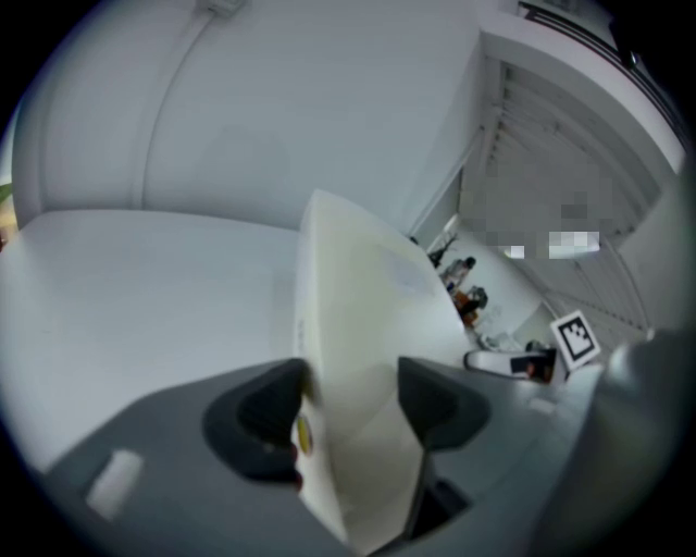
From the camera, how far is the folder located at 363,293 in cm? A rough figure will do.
~11 cm
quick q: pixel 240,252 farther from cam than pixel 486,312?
no
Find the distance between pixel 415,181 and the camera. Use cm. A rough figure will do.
~103 cm
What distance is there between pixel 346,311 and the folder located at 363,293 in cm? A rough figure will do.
~2 cm
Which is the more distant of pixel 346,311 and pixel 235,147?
pixel 235,147
